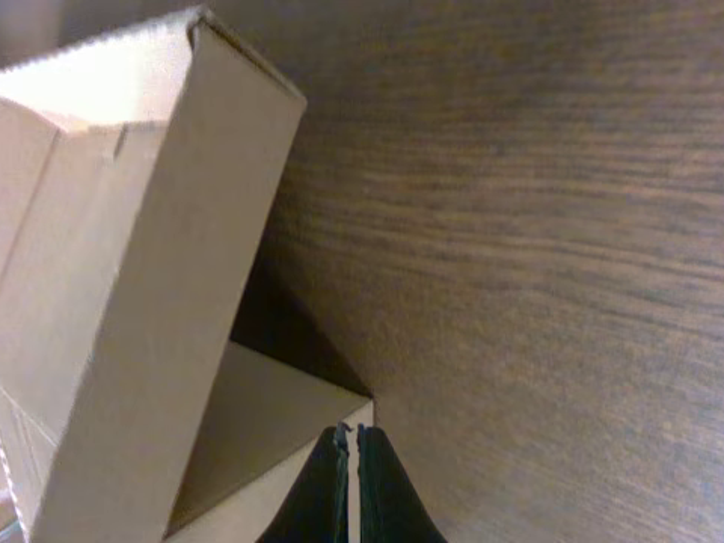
Any idea how far point (183, 236) is from point (720, 337)?
A) 6 cm
B) 13 cm
C) 9 cm
D) 20 cm
Answer:
B
What depth would a depth sensor at the camera report for point (593, 504)?
A) 9 cm
B) 5 cm
C) 27 cm
D) 16 cm
Answer:
D
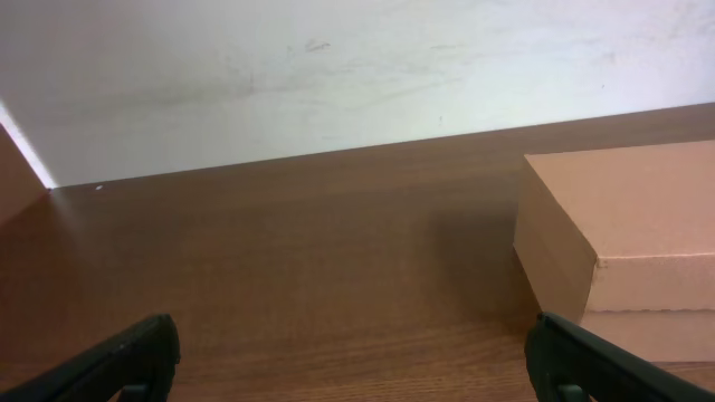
Any idea how far point (622, 305) is from point (291, 254)?
A) 30 cm
B) 119 cm
C) 59 cm
D) 237 cm
Answer:
A
What depth would a depth sensor at the camera report for point (239, 41)?
A) 113 cm
B) 54 cm
Answer:
B
